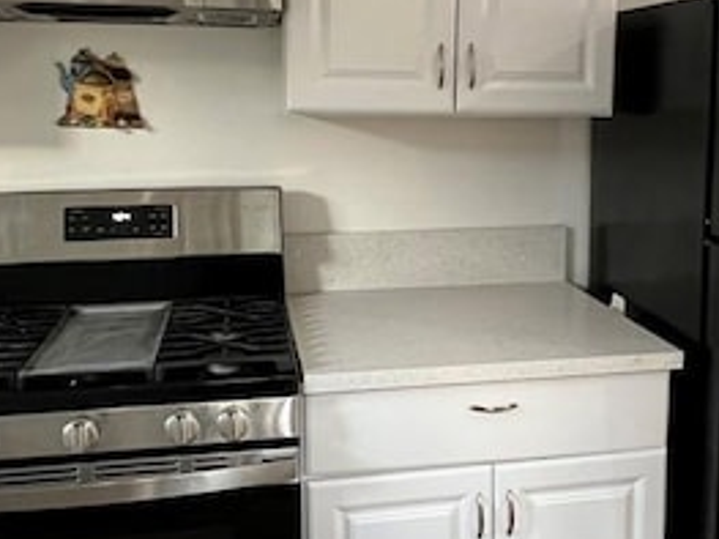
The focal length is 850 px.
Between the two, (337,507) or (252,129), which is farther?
(252,129)

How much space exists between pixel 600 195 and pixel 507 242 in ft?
0.92

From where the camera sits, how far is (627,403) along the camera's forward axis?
179 cm

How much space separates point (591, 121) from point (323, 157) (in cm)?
74

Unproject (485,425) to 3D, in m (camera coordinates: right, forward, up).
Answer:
(0.26, 1.77, -0.31)

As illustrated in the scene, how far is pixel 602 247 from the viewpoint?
2244 millimetres

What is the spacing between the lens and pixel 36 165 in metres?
2.15

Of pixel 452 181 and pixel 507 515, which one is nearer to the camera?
pixel 507 515

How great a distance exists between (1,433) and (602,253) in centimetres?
148

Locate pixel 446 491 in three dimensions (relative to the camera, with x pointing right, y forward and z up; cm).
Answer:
(18, 179, -45)

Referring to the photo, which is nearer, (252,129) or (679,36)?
(679,36)

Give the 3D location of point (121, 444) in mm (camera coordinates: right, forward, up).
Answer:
(-421, 1603, -307)

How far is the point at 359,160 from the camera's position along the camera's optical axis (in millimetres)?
2264

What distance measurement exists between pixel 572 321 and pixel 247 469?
828mm

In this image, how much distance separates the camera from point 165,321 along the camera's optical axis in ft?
6.53

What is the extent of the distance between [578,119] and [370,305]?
0.77 meters

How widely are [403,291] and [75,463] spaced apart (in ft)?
3.16

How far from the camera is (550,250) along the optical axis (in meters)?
2.34

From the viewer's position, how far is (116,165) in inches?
85.5

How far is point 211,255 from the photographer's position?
2.15m

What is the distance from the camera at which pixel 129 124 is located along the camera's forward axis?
7.03ft
